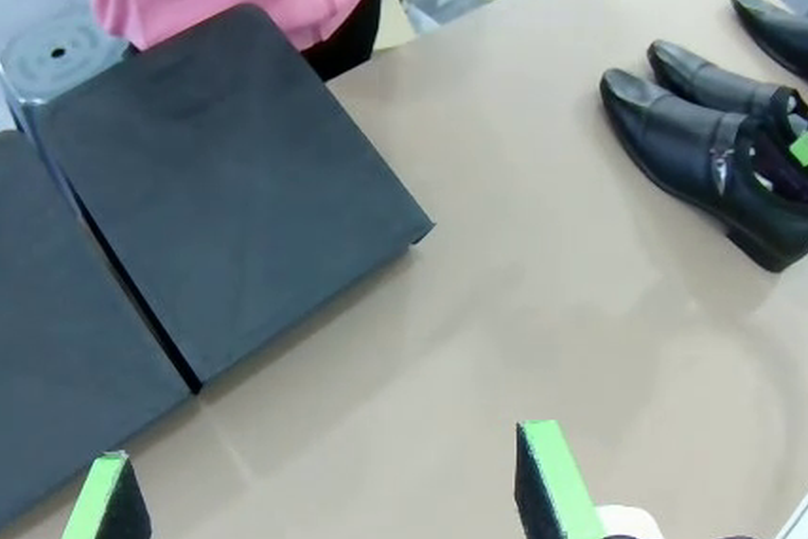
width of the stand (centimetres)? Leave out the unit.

21.2

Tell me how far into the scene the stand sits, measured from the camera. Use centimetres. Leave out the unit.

51.1

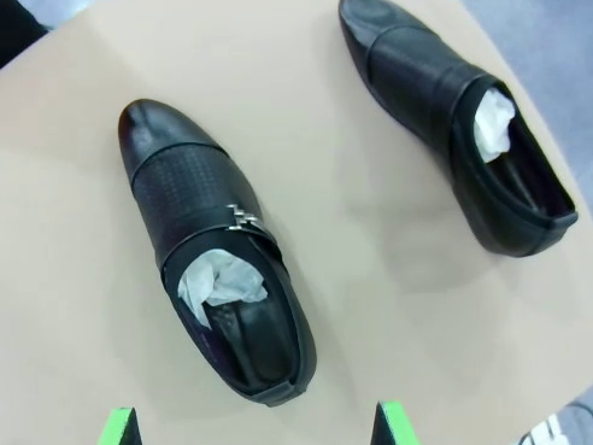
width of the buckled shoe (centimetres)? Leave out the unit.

7.5

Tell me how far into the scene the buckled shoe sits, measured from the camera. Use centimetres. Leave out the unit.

30.3

